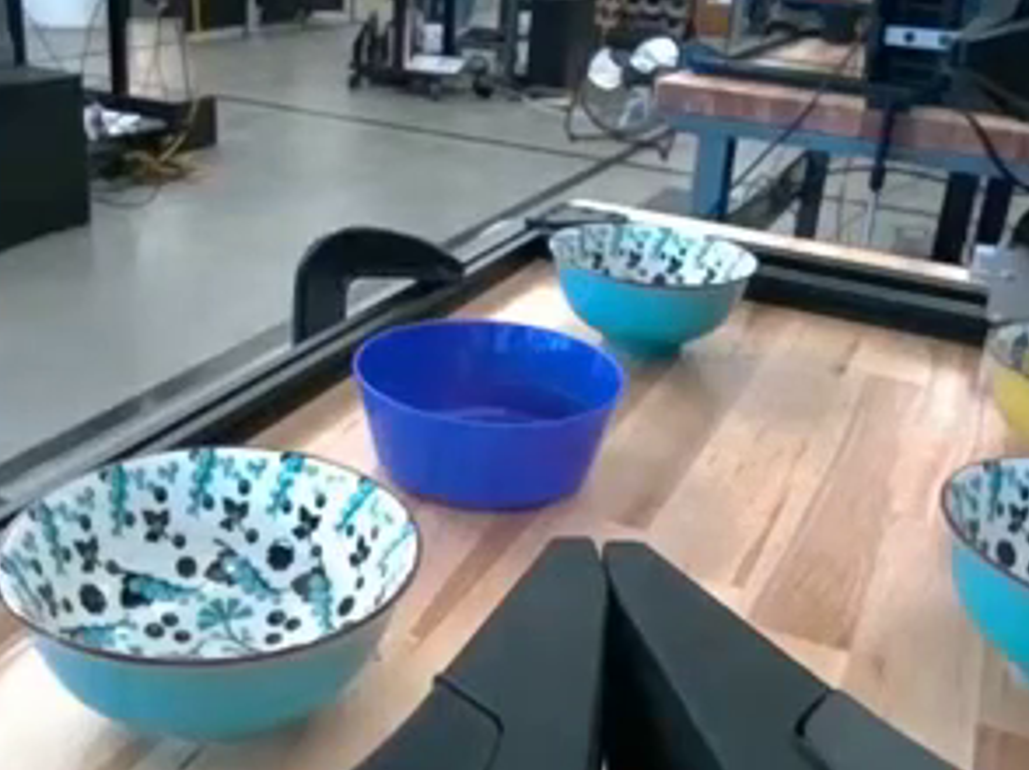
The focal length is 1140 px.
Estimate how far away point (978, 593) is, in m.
0.378
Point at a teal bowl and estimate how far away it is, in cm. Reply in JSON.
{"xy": [638, 302], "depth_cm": 61.6}
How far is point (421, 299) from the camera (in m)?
0.667
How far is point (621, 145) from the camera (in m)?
4.886
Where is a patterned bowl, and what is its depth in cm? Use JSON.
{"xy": [204, 572], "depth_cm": 37.9}
